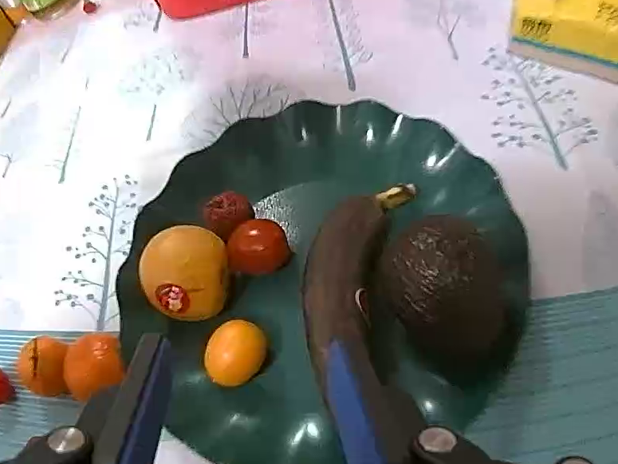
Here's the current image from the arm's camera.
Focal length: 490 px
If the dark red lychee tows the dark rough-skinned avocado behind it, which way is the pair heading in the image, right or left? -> left
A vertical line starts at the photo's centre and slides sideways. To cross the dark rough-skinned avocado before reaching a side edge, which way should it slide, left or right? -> right
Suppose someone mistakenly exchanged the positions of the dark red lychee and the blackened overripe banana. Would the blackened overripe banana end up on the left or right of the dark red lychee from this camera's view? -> left
